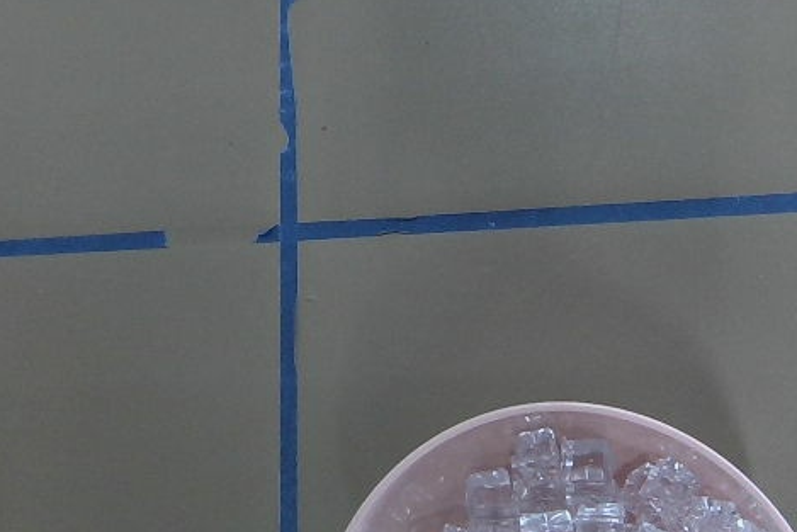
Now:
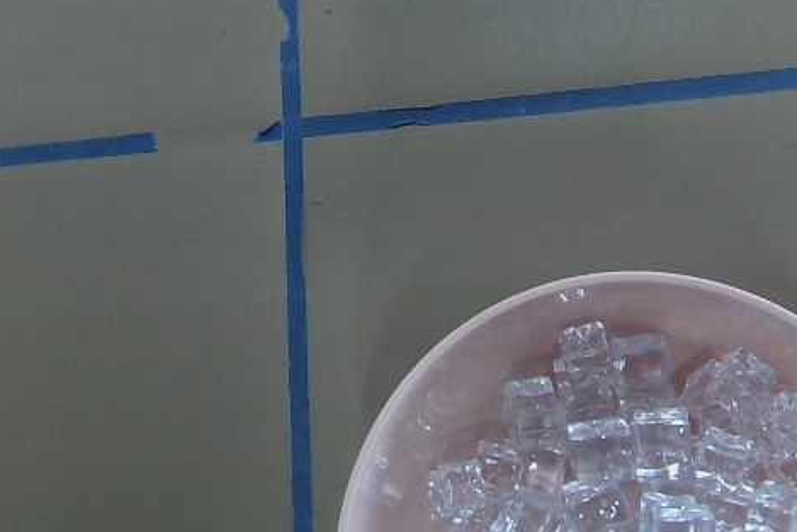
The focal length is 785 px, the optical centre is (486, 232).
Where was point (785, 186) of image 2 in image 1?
[721, 302]
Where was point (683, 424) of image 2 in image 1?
[620, 520]
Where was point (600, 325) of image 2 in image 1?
[551, 431]
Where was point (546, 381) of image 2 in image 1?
[504, 474]
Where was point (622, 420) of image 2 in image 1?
[568, 513]
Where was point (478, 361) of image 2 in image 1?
[442, 465]
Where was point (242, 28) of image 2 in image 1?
[246, 139]
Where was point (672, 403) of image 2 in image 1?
[612, 498]
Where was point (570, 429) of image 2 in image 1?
[522, 521]
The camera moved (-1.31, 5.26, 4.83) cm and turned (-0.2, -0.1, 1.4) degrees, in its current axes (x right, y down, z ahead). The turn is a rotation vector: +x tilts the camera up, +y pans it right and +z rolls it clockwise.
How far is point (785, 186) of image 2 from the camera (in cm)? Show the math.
Match in image 1: (721, 302)
Lens distortion: small
Corrected for the turn = (721, 302) rotated by (0.2, 0.1, -1.4) degrees = (724, 293)
Shift in y = 293 − 186 = 107 px
Pixels from centre = 293 − 232 = 61 px
Depth = (focal length × move down − pixels from centre × move ahead) ÷ shift = (785 × 5.26 − 61 × 4.83) ÷ 107 = (4129.1 − 294.63) ÷ 107 = 3834.47 ÷ 107 = 35.8 cm
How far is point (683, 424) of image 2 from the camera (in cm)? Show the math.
Match in image 1: (620, 520)
Lens distortion: small
Corrected for the turn = (620, 520) rotated by (0.2, 0.1, -1.4) degrees = (628, 514)
Shift in y = 514 − 424 = 90 px
Pixels from centre = 514 − 232 = 282 px
Depth = (focal length × move down − pixels from centre × move ahead) ÷ shift = (785 × 5.26 − 282 × 4.83) ÷ 90 = (4129.1 − 1362.06) ÷ 90 = 2767.04 ÷ 90 = 30.7 cm
